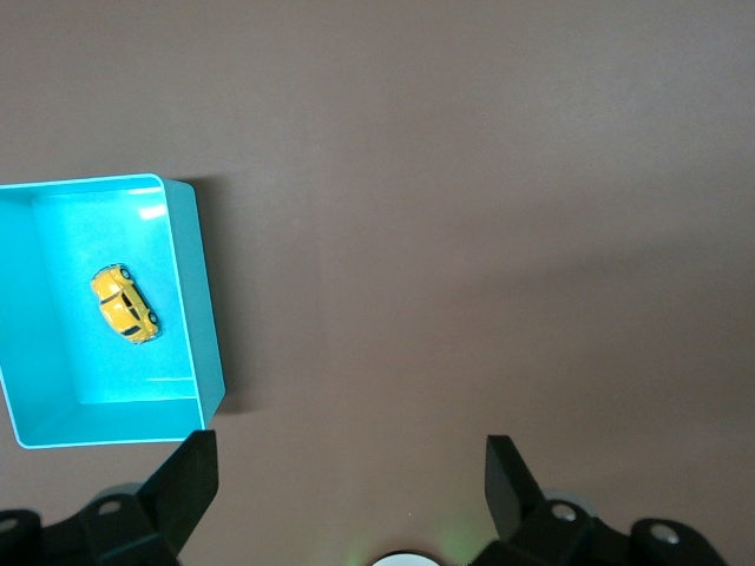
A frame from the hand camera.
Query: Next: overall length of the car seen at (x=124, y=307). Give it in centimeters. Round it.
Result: 11 cm
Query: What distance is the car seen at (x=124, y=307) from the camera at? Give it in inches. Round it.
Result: 23 in
